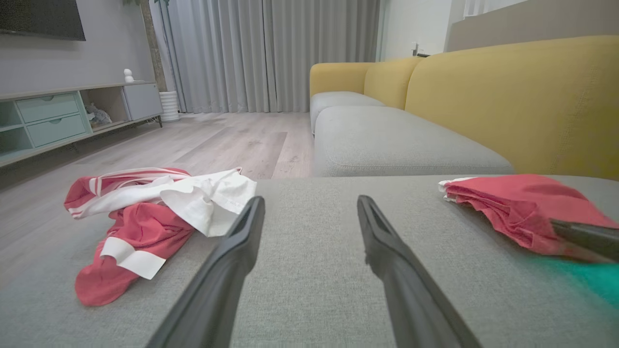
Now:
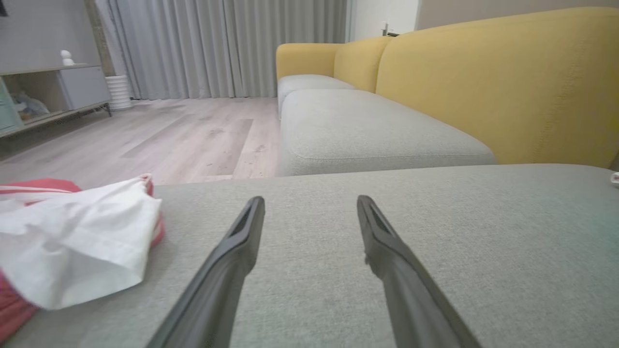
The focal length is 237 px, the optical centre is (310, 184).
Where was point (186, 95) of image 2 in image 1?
[226, 110]
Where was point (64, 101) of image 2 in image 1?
[125, 113]
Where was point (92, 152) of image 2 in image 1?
[148, 157]
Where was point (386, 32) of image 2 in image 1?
[416, 52]
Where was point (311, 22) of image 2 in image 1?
[343, 42]
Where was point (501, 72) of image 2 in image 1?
[521, 93]
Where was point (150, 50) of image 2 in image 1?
[197, 69]
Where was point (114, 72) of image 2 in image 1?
[166, 88]
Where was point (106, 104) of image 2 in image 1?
[158, 116]
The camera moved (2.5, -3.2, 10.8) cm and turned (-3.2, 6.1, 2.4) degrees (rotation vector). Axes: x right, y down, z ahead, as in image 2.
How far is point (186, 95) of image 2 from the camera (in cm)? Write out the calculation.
In image 1: (226, 110)
Lens distortion: small
With the camera's turn undone = (226, 110) rotated by (3.2, -6.1, -2.4) degrees = (191, 96)
Parallax in x = 191 − 186 = 5 px, too small to triangulate
Depth by eye ≈ 330.0 cm
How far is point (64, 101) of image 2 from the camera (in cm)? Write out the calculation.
In image 1: (125, 113)
Lens distortion: too large to triangulate
Depth by eye ≈ 181.1 cm
